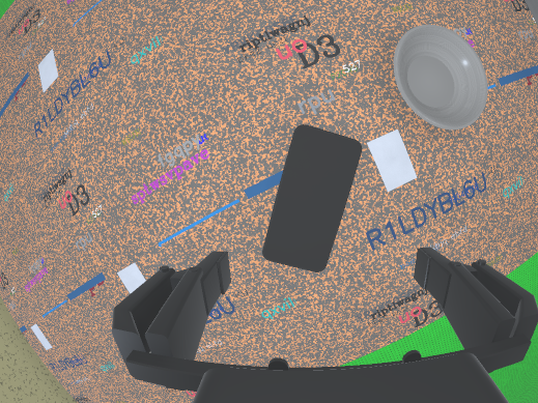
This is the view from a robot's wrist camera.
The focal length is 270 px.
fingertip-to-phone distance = 15.2 centimetres
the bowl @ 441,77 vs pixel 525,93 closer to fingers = the bowl
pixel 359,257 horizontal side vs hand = right
